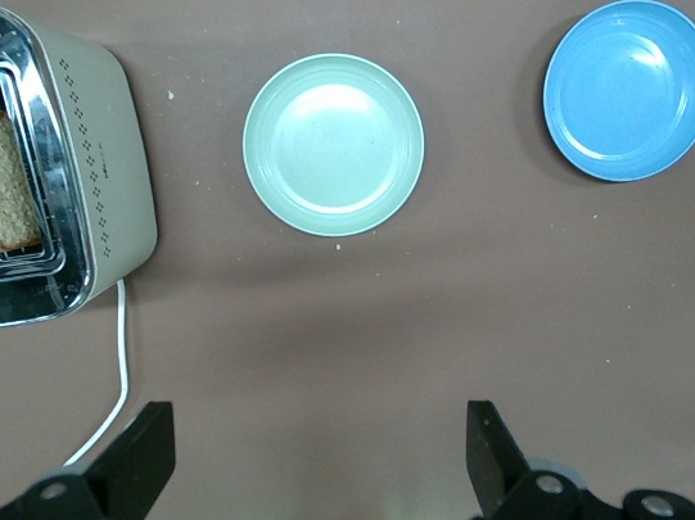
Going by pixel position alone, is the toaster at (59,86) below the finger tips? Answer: no
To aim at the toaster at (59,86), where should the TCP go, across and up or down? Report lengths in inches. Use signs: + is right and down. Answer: (-8.7, -5.9)
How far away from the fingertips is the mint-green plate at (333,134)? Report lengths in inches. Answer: 17.0
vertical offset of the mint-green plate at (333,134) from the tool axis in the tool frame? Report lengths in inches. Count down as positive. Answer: -5.0
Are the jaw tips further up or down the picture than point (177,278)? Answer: down
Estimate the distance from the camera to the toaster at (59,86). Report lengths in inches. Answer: 15.3
